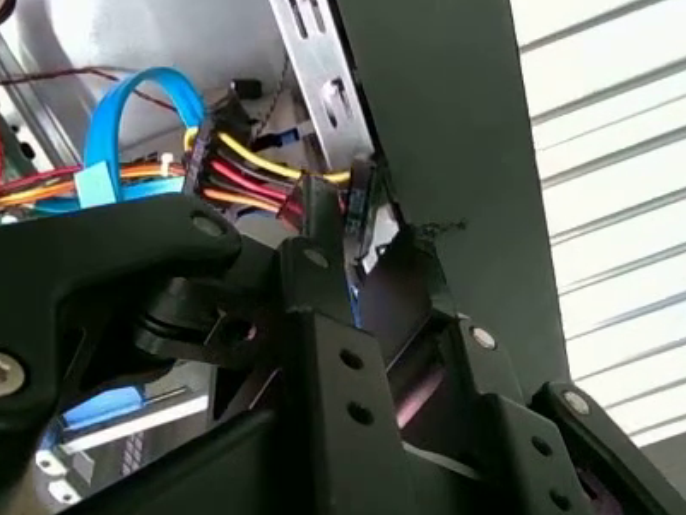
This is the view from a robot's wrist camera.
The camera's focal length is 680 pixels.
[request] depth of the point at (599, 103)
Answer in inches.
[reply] 14.3 inches
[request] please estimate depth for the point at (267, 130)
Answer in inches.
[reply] 11.4 inches
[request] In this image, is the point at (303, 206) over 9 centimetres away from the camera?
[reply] yes
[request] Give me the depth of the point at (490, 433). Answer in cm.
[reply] 9.5 centimetres
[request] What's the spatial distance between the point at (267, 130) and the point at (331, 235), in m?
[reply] 0.171 metres
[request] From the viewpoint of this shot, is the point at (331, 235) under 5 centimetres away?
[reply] no
